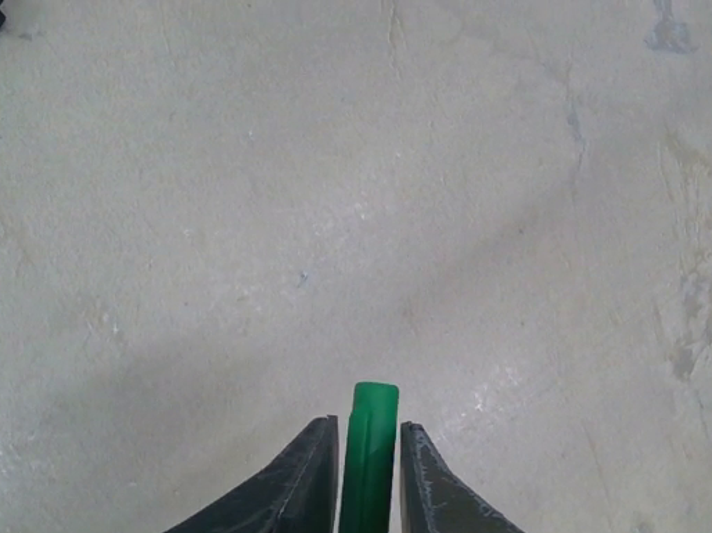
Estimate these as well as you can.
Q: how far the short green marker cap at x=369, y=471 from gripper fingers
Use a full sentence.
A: The gap between the jaw tips and the short green marker cap at x=369, y=471 is about 16 millimeters.
